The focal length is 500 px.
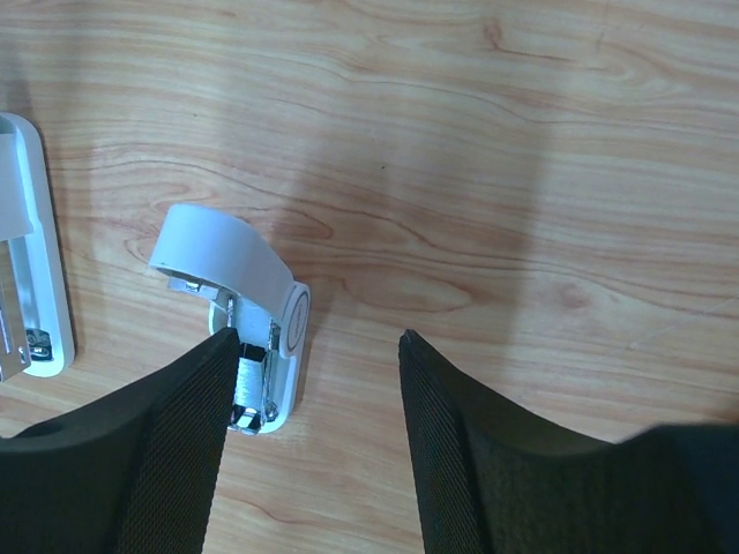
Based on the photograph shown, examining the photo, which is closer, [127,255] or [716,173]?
[716,173]

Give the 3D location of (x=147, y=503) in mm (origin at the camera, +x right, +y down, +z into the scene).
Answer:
(-35, 36, 75)

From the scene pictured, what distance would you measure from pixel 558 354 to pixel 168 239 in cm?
12.8

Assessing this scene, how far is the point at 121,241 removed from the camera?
0.607 ft

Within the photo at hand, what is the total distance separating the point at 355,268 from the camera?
0.172m

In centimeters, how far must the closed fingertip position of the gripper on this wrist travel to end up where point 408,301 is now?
3.9

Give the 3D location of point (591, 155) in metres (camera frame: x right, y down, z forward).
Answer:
(0.065, -0.036, 0.149)

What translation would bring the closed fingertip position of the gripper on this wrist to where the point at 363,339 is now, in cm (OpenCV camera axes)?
(1.3, 0.4, 3.1)

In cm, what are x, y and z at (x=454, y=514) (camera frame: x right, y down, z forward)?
(1.3, 3.7, 7.7)

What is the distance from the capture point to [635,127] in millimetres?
145

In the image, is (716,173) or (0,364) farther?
(0,364)

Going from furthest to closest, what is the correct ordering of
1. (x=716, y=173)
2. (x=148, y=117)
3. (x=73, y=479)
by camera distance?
1. (x=148, y=117)
2. (x=716, y=173)
3. (x=73, y=479)

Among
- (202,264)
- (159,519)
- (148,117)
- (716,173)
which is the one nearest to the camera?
(159,519)

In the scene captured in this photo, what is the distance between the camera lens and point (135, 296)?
0.627 ft

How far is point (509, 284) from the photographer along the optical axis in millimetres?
165

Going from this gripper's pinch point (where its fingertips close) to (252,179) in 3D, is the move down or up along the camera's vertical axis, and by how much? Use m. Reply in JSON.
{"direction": "up", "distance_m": 0.052}

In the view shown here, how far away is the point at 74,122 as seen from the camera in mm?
174

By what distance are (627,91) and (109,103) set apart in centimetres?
16.8

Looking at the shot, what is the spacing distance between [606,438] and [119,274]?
18.9 cm

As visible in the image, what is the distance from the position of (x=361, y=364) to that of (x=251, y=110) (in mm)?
97

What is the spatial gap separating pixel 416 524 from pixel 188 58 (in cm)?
19.3

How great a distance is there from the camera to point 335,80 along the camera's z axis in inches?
6.11

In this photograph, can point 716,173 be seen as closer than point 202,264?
No

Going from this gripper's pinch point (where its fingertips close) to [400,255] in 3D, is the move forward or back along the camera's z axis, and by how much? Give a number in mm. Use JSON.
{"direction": "forward", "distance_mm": 20}

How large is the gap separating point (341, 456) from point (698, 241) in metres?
0.142

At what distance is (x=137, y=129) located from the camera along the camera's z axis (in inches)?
6.73

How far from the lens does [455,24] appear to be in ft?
0.477
